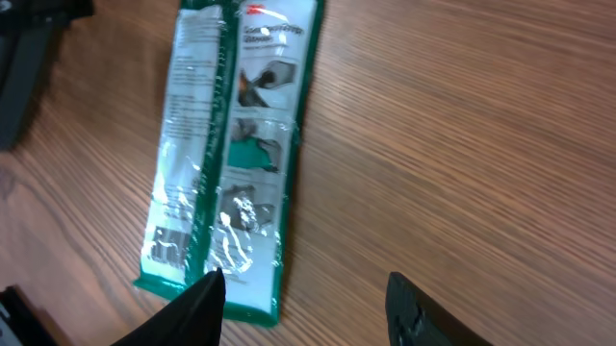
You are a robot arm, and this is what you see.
Guess how far pixel x=544, y=36 is from the lens. In inches, please.

7.1

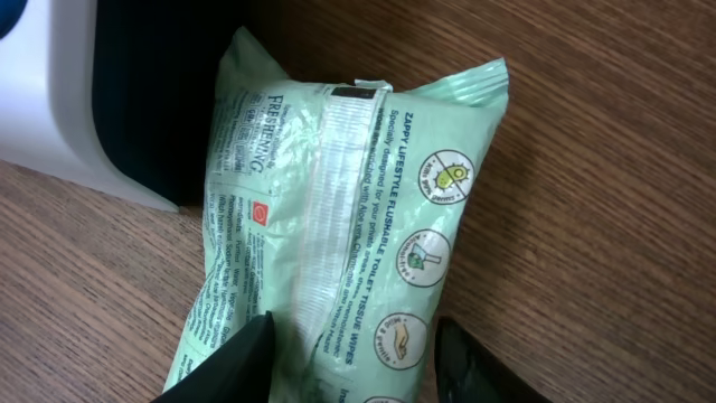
Guess how far pixel x=395, y=341 is from the lens. In inches, please.

3.3

